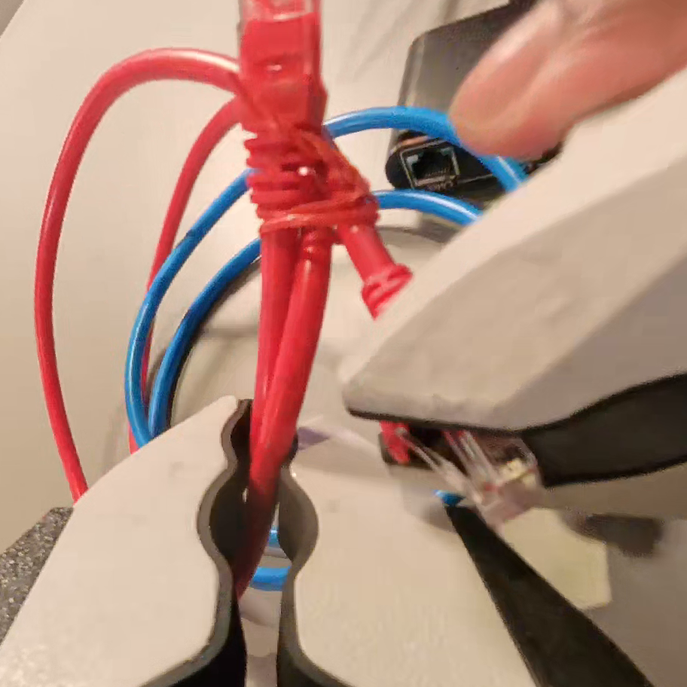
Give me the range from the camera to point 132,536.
It's about 3.2 inches away.
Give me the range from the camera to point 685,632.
It's about 5.2 inches away.
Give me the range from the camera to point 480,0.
It's about 10.3 inches away.
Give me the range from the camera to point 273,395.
It's about 3.8 inches away.
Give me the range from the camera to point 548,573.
It's about 5.8 inches away.
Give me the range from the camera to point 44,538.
It's about 3.1 inches away.
